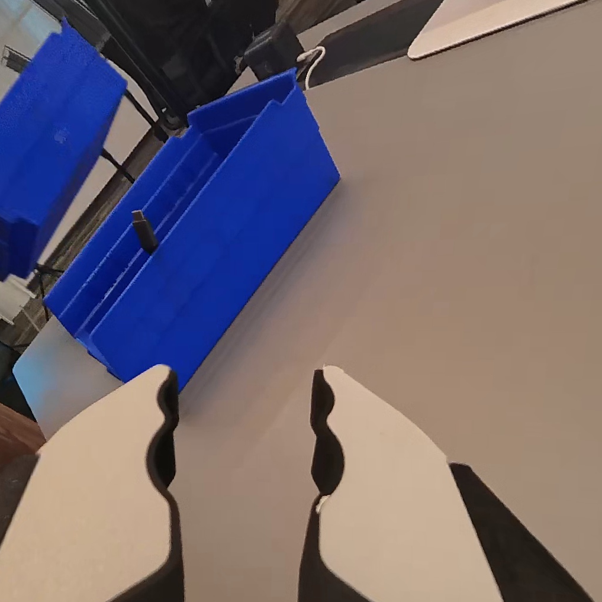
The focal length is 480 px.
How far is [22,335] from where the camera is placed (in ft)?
13.21

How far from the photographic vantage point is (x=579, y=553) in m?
0.18

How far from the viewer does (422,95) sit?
517mm

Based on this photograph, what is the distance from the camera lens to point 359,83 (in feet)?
2.07

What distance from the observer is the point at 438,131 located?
458mm

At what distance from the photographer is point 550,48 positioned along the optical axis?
43.8 centimetres

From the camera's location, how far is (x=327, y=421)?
0.10 meters

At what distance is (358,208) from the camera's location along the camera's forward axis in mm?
452
